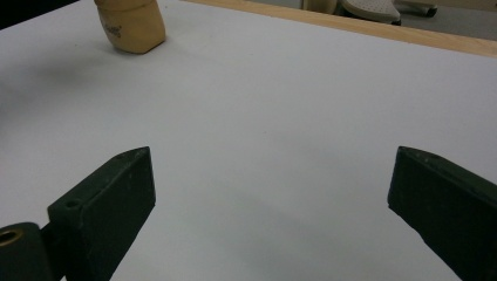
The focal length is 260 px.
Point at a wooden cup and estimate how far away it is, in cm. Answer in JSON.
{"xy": [129, 22], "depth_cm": 31.6}
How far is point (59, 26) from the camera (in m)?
0.435
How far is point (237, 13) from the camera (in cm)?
42.3
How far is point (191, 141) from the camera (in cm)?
22.9
